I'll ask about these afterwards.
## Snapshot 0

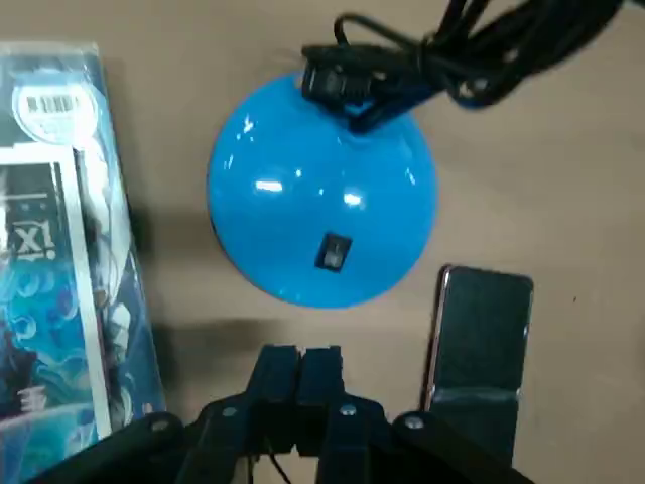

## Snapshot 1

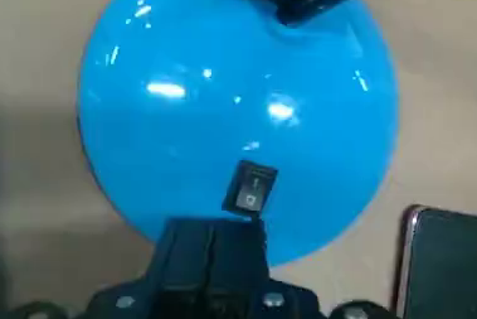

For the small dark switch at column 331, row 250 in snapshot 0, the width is 1.5 cm.
